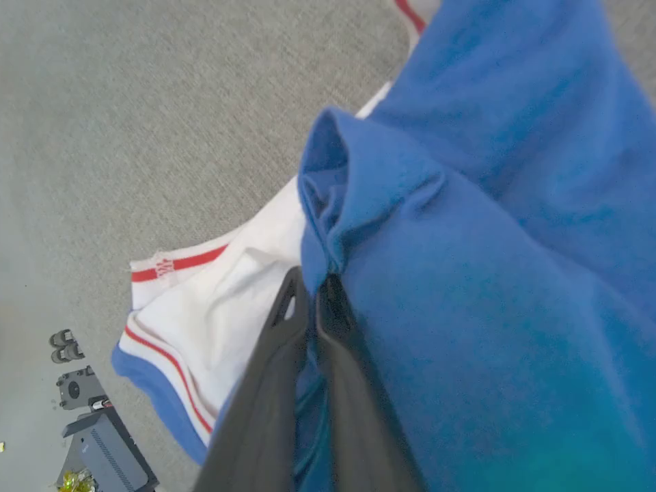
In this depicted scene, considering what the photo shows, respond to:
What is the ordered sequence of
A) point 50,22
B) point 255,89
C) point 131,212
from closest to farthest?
1. point 255,89
2. point 131,212
3. point 50,22

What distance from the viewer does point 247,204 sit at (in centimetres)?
12.7

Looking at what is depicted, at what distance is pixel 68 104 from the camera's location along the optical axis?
16.2 centimetres

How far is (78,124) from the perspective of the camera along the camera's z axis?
0.522 feet

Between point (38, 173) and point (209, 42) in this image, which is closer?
point (209, 42)

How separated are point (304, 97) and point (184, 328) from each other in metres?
0.10

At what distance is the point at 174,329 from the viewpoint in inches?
4.91

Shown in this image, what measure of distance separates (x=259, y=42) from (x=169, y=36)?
0.05 m

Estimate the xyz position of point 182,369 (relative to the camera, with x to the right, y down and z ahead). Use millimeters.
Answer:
(-55, 47, 123)

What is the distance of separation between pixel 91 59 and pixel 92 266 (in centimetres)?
10.4

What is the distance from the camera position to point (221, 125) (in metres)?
0.13

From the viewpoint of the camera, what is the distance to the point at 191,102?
13.4cm

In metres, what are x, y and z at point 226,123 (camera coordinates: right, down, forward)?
(-0.040, -0.048, 0.129)

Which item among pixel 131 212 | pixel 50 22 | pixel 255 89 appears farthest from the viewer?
pixel 50 22

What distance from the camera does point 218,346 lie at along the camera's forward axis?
11.9 cm

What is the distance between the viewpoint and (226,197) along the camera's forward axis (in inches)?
5.09

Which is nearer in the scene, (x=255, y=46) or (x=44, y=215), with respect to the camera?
(x=255, y=46)

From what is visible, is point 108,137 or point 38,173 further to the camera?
point 38,173

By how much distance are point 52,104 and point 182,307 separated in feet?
0.47

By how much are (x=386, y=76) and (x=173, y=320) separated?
11.6 cm

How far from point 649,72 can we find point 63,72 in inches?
9.52

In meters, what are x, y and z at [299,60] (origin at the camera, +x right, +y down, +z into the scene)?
(-0.010, -0.066, 0.119)

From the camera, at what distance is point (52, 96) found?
0.546ft
